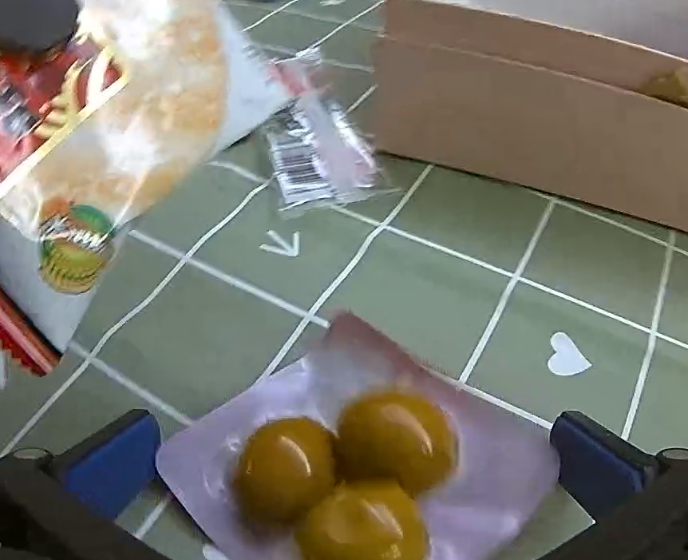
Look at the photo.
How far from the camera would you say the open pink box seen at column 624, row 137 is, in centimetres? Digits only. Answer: 19.2
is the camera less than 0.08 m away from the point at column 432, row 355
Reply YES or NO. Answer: NO
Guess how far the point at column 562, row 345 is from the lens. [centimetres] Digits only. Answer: 17.0
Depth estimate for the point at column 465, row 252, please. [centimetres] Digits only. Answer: 19.8
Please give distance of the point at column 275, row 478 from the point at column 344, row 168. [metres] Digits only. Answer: 0.143
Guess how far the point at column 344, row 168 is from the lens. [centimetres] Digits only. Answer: 23.0
